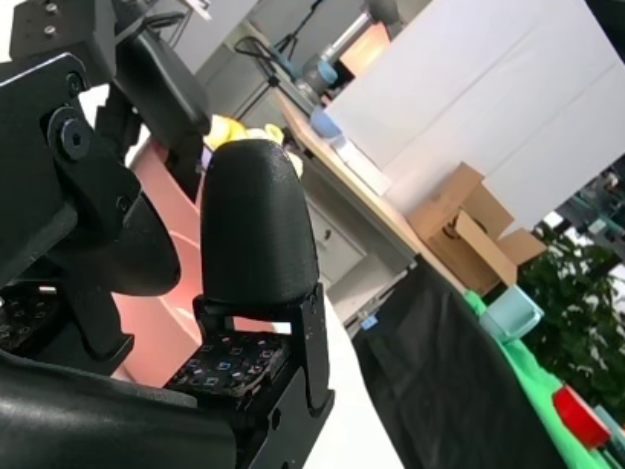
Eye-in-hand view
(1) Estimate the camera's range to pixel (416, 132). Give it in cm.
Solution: 213.0cm
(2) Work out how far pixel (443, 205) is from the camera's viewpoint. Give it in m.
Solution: 2.110m
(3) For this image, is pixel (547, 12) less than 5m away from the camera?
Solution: Yes
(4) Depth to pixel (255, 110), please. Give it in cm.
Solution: 189.2cm
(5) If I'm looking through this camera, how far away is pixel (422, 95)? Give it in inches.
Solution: 82.2in
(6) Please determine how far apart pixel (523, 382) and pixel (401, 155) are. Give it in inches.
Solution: 51.0in
